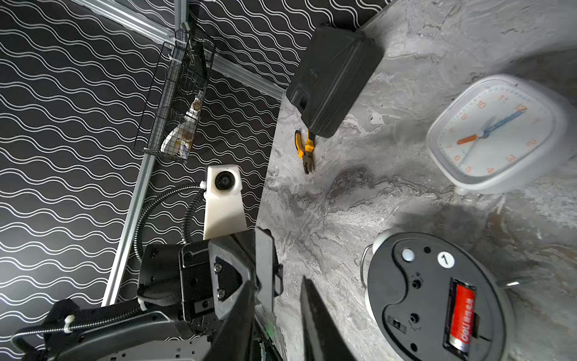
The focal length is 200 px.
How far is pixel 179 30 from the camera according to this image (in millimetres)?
608

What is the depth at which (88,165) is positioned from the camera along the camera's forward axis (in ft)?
1.955

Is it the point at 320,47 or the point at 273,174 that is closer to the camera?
the point at 320,47

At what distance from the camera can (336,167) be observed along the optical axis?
1.416ft

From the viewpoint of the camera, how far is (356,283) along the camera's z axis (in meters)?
0.322

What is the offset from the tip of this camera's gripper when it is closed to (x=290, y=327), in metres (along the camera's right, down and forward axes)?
(0.023, 0.258, 0.347)

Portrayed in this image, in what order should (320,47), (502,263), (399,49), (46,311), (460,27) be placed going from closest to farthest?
(502,263)
(460,27)
(399,49)
(320,47)
(46,311)

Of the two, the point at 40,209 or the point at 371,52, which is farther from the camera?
the point at 40,209

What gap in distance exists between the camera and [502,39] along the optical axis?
9.06 inches

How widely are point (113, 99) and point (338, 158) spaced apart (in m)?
0.703

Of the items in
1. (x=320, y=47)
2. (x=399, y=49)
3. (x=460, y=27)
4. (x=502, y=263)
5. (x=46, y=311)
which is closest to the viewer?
(x=502, y=263)

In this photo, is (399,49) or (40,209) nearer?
(399,49)

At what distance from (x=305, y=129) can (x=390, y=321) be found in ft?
1.510

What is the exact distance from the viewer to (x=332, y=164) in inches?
17.47

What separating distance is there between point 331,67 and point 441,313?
0.404 metres

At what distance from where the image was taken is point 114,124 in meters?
0.629

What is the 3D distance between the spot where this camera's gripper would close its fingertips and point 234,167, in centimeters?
16.3

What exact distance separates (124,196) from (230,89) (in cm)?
51.2

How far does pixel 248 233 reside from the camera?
0.203m

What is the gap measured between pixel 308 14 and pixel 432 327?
0.617 meters

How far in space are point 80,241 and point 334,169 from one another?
73.2 centimetres

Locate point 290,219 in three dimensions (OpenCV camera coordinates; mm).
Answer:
(29, 107, 546)

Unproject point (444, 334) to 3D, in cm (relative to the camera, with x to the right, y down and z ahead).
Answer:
(14.5, 12.9, 17.7)

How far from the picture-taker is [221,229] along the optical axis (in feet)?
0.728

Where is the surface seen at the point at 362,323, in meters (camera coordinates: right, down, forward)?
(0.123, 0.203, 0.298)

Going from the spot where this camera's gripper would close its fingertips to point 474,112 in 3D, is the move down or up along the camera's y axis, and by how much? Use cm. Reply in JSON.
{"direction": "up", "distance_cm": 11.1}

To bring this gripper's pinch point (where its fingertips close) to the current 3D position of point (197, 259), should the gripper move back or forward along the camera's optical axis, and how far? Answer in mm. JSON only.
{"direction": "forward", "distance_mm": 119}
